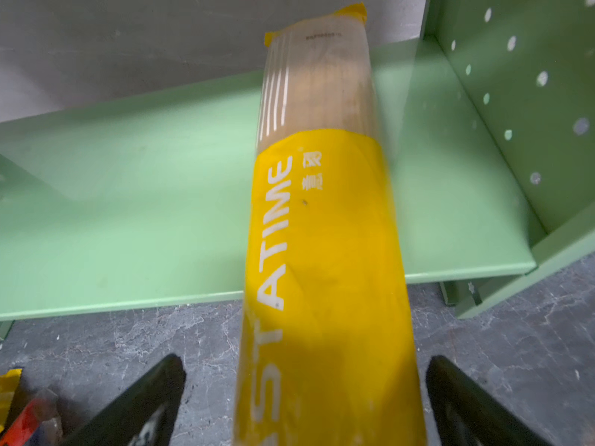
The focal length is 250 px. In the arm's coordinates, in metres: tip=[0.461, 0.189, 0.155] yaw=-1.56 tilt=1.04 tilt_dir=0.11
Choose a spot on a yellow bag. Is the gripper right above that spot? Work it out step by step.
Yellow bag: at (328, 374)
Spot straight below the gripper: (303, 365)
Gap right in the picture ≈ 0.011 m
Gap up in the picture ≈ -0.003 m
Picture right, in the arm's axes = (cos(yaw), sin(yaw)) = (cos(-1.56), sin(-1.56)) = (0.011, -1.000)
Picture up, in the arm's axes = (-sin(yaw), cos(yaw)) = (1.000, 0.011)
Move = gap right · picture right + gap up · picture up = 0.011 · (0.011, -1.000) + (-0.003) · (1.000, 0.011) = (-0.003, -0.011) m
Target = tip + move = (0.461, 0.189) + (-0.003, -0.011) = (0.458, 0.178) m
Distance to move = √((-0.003)² + (-0.011)²) = 0.011 m
Lined up (within 0.02 m)? 0.011 < 0.02, so yes
